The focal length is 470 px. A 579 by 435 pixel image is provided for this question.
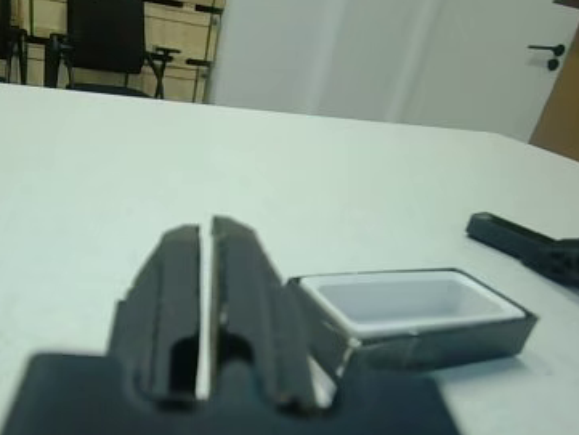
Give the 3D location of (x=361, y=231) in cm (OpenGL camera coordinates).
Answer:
(4.9, -1.1, -34.8)

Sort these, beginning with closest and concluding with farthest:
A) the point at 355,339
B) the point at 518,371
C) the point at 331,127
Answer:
the point at 355,339 → the point at 518,371 → the point at 331,127

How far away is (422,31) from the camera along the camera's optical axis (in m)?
2.73

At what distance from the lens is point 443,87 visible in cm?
269.1

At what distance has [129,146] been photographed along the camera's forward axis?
0.43 meters

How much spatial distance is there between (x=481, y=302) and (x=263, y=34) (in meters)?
2.37

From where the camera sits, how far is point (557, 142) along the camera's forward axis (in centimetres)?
204.2

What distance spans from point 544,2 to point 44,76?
2179mm

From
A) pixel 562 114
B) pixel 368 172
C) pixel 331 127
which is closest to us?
pixel 368 172

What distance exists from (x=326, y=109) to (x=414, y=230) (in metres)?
2.37

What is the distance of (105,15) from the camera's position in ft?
6.68

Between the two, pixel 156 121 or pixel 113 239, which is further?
pixel 156 121

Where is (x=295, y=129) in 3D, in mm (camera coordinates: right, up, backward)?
(6, 114, -648)

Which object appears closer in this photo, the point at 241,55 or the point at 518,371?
the point at 518,371

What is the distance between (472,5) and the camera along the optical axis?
2578 millimetres

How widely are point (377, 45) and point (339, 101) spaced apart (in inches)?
12.65

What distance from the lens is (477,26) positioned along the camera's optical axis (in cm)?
255.3

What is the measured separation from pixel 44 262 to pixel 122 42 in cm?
213.3

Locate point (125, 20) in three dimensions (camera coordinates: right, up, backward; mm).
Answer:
(-713, 860, -2083)

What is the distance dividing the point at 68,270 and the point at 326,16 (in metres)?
2.52

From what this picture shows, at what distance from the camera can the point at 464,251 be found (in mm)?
354

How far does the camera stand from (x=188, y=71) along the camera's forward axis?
2355 mm

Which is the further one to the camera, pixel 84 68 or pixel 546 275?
pixel 84 68
